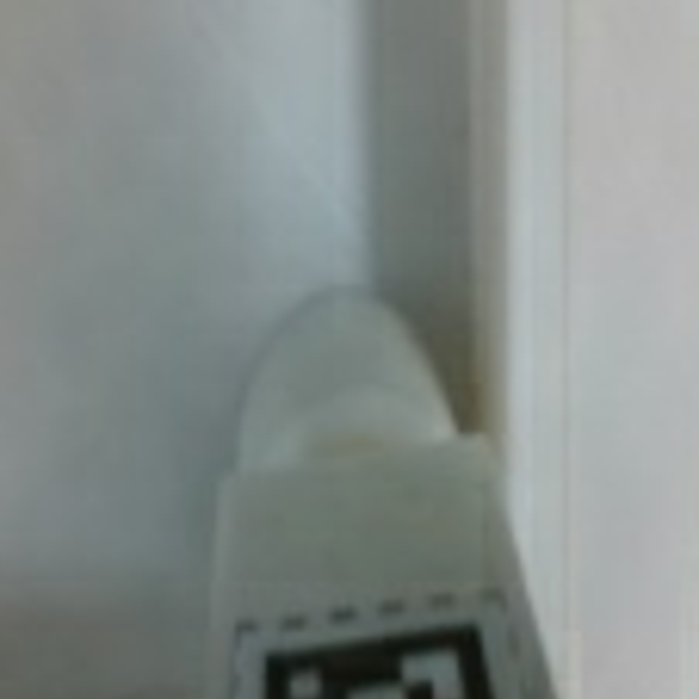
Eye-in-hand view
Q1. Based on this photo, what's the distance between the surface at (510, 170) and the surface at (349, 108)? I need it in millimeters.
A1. 31 mm.

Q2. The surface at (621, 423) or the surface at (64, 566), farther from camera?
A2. The surface at (64, 566).

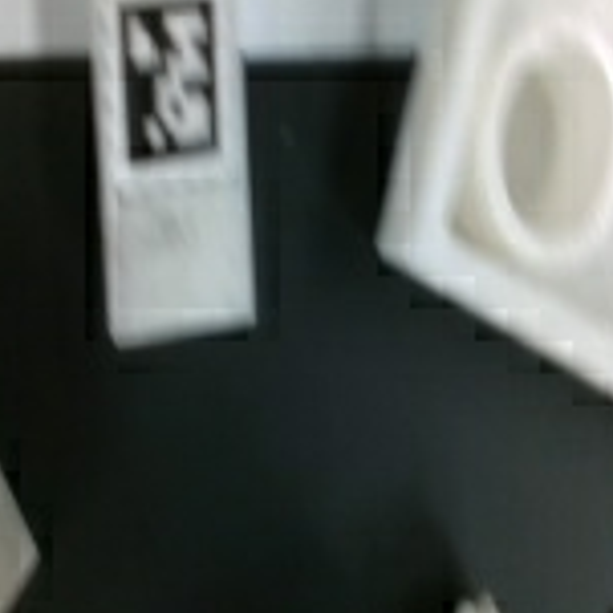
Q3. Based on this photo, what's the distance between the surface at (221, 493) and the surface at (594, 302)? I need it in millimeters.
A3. 103 mm.

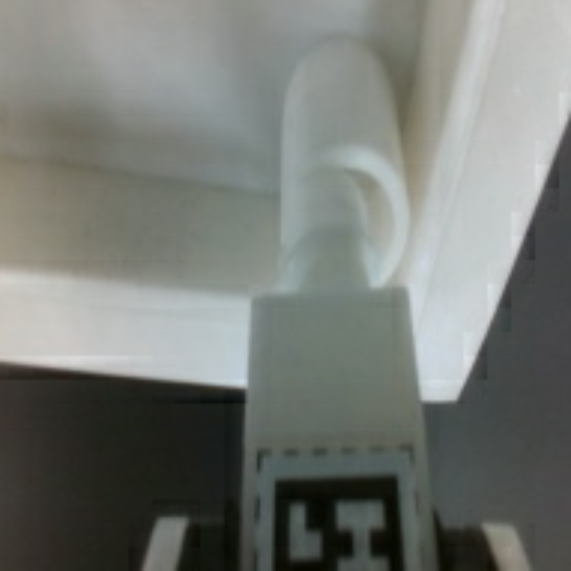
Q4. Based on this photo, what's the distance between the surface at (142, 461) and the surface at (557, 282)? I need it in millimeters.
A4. 193 mm.

